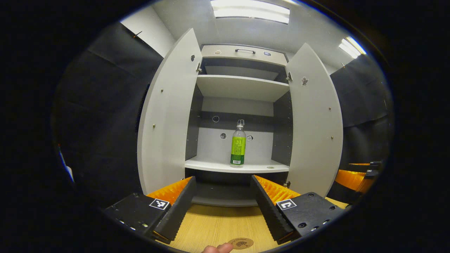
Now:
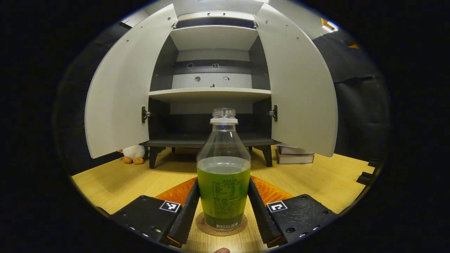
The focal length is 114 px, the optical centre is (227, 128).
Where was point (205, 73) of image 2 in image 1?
[230, 130]
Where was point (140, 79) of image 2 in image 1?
[176, 161]
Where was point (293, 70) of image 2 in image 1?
[312, 164]
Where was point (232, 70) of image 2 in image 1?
[256, 127]
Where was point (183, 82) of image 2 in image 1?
[209, 138]
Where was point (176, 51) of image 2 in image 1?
[201, 98]
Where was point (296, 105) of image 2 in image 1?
[304, 190]
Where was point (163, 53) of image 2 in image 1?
[190, 113]
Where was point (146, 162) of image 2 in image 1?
hidden
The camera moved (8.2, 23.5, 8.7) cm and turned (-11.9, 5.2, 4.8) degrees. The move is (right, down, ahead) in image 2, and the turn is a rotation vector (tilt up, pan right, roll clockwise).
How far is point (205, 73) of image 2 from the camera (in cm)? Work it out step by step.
In image 1: (230, 130)
Lens distortion: too large to triangulate
Depth ≈ 58.8 cm
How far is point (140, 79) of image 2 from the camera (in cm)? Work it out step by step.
In image 1: (176, 161)
Lens distortion: too large to triangulate
Depth ≈ 23.6 cm
